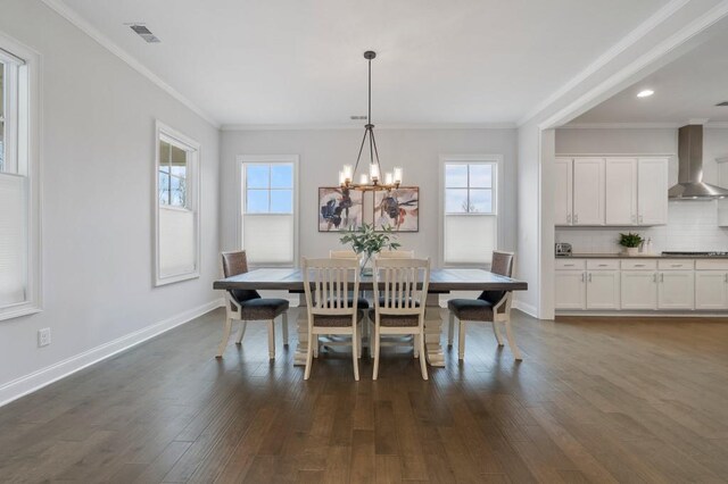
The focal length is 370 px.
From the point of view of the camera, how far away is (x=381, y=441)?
6.53 ft

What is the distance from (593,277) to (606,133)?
7.39 ft

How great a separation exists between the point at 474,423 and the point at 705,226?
5.78 meters

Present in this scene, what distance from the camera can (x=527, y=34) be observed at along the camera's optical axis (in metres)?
3.25

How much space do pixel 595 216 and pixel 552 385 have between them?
11.7 feet

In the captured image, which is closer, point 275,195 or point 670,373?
point 670,373

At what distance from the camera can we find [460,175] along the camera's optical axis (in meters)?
5.97

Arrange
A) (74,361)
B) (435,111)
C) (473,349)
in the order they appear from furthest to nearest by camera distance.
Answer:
(435,111) > (473,349) > (74,361)

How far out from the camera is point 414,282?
282 centimetres

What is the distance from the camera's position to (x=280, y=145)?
5.95 meters

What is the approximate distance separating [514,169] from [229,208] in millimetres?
4611

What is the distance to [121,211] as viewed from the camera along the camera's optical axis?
360 cm

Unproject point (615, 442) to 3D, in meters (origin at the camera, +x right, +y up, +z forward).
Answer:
(1.36, -1.08, 1.99)

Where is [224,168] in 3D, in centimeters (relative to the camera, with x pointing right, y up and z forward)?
(-225, 118, 596)

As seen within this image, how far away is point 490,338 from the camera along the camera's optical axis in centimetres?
408

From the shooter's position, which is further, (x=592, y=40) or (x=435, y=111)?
(x=435, y=111)

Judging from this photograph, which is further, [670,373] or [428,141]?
[428,141]

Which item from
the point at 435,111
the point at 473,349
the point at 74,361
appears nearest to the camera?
the point at 74,361

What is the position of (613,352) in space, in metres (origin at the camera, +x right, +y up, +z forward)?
(2.43, -1.08, 3.59)

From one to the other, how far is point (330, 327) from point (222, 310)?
3147mm

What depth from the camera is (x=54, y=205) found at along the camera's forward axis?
111 inches

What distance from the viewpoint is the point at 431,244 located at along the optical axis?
589cm

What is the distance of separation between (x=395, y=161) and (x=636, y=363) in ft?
13.1
